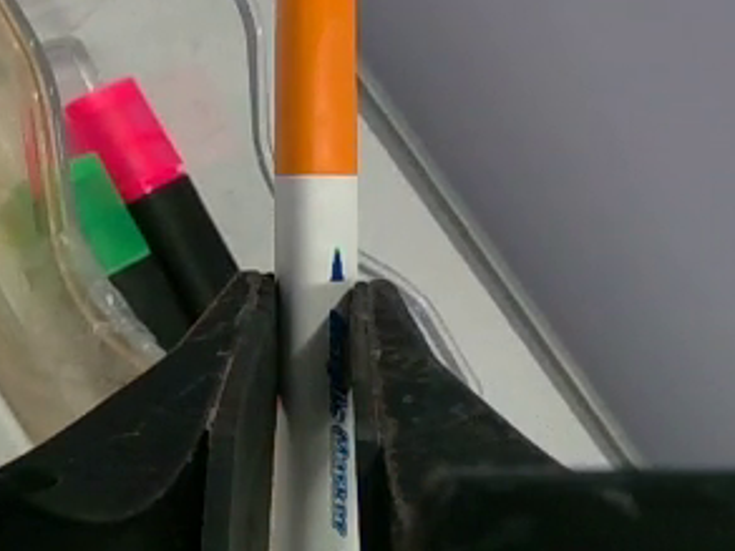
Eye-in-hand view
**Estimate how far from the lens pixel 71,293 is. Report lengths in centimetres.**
Pixel 71,293 sits about 21.9 centimetres away.

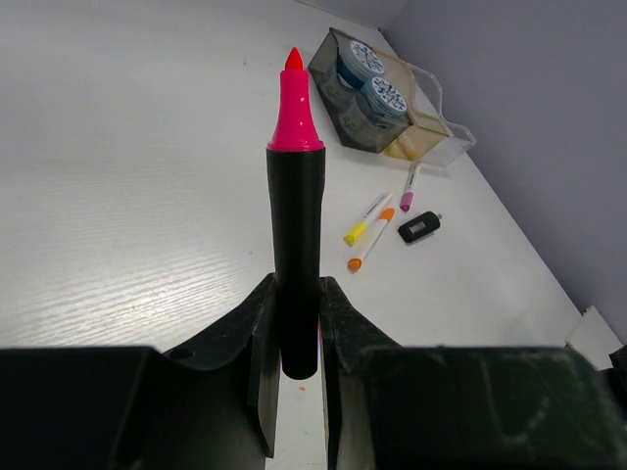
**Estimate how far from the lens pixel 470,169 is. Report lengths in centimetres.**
Pixel 470,169 sits about 71.5 centimetres away.

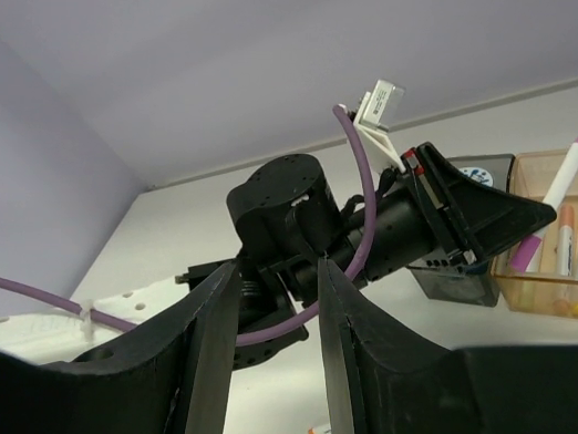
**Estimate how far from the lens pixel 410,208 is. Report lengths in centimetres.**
Pixel 410,208 sits about 31.5 centimetres away.

